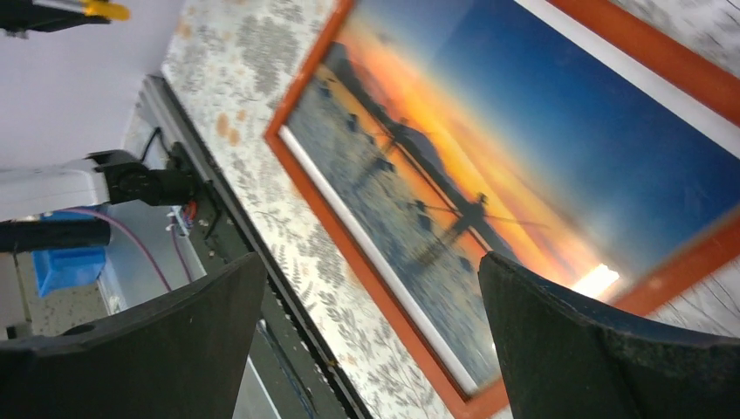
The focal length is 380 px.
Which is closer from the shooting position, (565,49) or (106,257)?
(565,49)

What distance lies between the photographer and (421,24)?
0.382 m

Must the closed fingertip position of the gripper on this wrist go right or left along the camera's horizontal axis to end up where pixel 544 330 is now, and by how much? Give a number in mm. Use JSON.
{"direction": "right", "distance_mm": 43}

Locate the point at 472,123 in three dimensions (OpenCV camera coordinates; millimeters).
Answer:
(92, -84, 352)

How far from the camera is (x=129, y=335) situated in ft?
0.228

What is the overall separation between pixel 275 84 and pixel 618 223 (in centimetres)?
45.4

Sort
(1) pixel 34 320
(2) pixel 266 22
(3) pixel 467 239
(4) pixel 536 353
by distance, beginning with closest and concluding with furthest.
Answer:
(4) pixel 536 353 → (3) pixel 467 239 → (2) pixel 266 22 → (1) pixel 34 320

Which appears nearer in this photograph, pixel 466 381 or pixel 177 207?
pixel 466 381

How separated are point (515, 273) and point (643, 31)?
10.45 inches

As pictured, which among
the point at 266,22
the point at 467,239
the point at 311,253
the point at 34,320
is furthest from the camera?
the point at 34,320

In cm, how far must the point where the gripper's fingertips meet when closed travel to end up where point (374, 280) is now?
27.0

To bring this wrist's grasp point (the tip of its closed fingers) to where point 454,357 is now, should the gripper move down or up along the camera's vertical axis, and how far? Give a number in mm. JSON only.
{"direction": "down", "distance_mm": 122}

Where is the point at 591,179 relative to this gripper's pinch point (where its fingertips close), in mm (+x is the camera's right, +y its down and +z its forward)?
(172, -45, 145)

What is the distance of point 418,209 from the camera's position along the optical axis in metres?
0.389

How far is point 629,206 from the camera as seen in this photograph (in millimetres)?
280

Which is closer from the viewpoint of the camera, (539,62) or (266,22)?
(539,62)

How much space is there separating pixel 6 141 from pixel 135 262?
0.326m

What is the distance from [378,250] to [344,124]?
0.506 ft

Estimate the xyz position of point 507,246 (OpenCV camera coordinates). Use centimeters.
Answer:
(11.9, 2.9, 33.5)

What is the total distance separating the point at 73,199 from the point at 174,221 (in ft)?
0.675

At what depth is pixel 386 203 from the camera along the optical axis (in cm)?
41.3

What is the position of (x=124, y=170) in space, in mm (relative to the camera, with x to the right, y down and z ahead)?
(-372, -64, 558)

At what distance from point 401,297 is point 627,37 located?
0.300 meters

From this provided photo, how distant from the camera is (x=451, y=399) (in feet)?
1.174

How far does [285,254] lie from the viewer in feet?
1.739

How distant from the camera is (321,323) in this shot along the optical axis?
48.9 centimetres

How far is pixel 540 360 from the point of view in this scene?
0.312 ft
